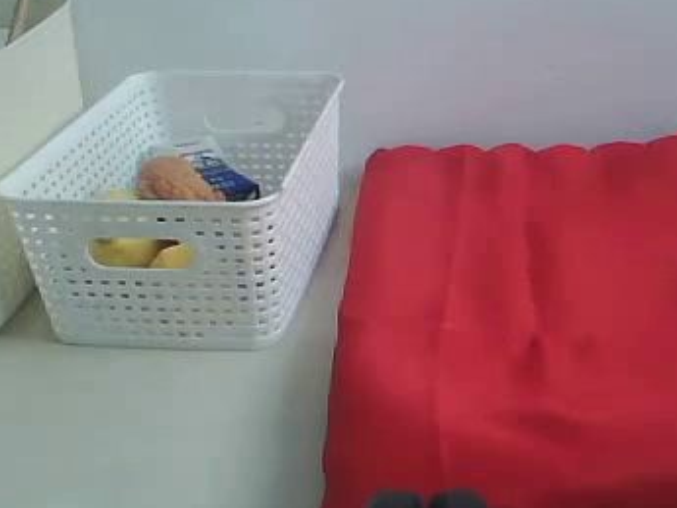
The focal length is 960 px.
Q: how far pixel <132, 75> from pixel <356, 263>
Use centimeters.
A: 22.2cm
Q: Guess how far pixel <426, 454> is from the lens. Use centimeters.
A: 37.6cm
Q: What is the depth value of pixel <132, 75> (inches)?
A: 26.1in
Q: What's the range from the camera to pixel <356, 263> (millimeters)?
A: 549mm
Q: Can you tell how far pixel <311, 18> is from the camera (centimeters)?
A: 67.3cm
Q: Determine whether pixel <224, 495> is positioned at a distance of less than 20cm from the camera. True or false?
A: false
